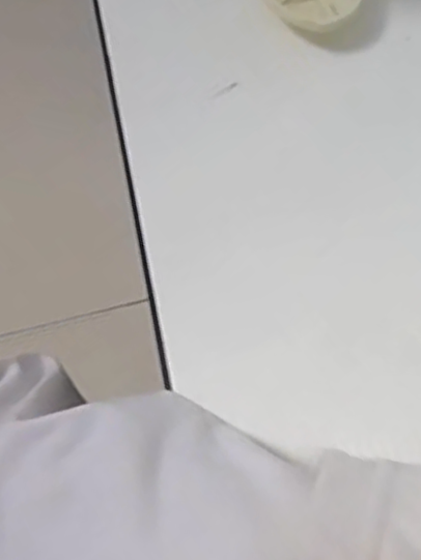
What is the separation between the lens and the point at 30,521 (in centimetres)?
21.9

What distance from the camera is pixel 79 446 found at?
23.1 cm

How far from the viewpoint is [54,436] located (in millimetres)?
234

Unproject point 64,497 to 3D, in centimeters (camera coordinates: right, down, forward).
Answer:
(-4.1, 6.2, 22.0)

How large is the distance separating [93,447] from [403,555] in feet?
0.32

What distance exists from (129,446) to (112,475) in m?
0.01

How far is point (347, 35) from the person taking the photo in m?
0.31

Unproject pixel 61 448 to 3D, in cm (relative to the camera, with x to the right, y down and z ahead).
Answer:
(-4.5, 5.0, 23.2)

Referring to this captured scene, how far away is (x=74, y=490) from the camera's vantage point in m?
0.22

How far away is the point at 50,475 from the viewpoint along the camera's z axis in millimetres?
226

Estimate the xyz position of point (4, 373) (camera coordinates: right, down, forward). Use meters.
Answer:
(-0.073, 0.032, 0.268)

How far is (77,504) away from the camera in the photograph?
0.712 ft

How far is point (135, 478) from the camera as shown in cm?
21.8

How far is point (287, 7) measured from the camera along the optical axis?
308 mm
